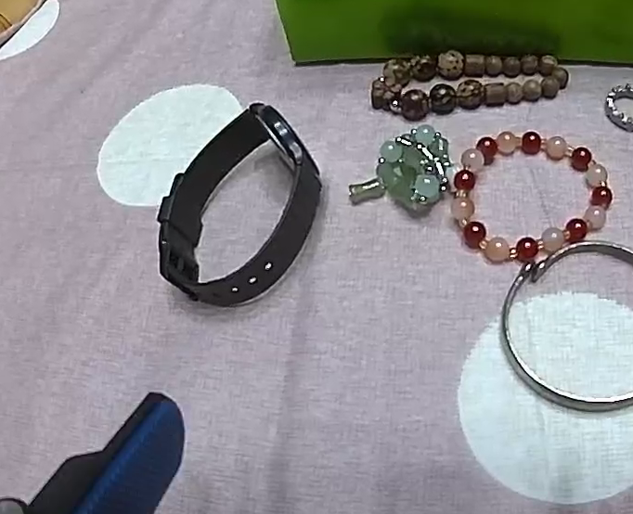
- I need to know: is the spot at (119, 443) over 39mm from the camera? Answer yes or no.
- yes
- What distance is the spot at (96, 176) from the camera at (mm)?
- about 245mm
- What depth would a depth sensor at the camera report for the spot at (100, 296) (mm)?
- about 213mm
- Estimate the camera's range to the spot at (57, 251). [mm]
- about 229mm
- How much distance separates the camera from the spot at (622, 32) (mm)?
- about 202mm
